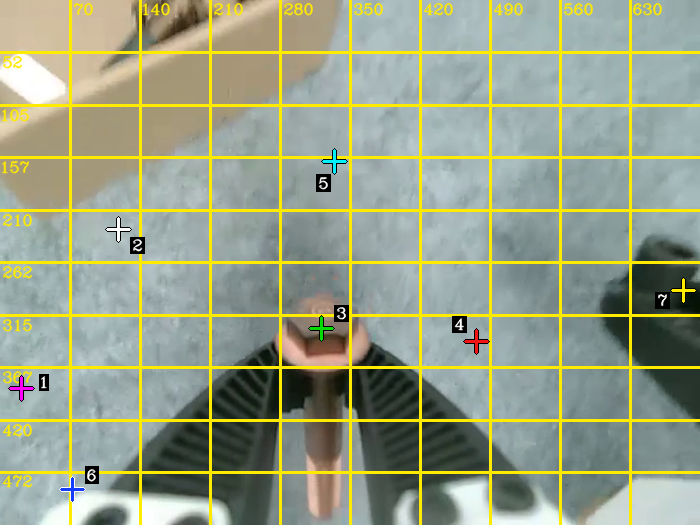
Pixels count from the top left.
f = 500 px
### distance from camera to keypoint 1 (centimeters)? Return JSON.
{"value_cm": 18.7}

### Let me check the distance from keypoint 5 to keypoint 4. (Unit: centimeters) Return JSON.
{"value_cm": 11.5}

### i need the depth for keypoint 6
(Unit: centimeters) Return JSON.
{"value_cm": 18.7}

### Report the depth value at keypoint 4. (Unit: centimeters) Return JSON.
{"value_cm": 25.1}

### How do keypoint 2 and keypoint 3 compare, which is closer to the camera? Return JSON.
{"value": "keypoint 3"}

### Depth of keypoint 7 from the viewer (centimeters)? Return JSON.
{"value_cm": 15.0}

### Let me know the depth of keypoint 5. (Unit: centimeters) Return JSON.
{"value_cm": 24.3}

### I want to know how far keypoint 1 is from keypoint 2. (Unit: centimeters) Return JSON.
{"value_cm": 7.0}

